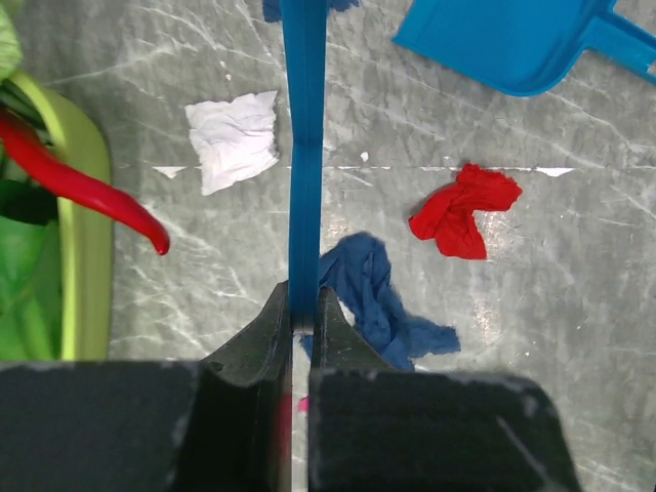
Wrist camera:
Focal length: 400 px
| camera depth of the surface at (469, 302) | 32.5 centimeters. |
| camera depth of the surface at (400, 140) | 30.3 centimeters. |
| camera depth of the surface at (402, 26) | 28.2 centimeters. |
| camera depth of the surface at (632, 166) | 28.6 centimeters. |
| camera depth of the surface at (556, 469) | 3.0 centimeters. |
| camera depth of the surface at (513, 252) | 31.1 centimeters. |
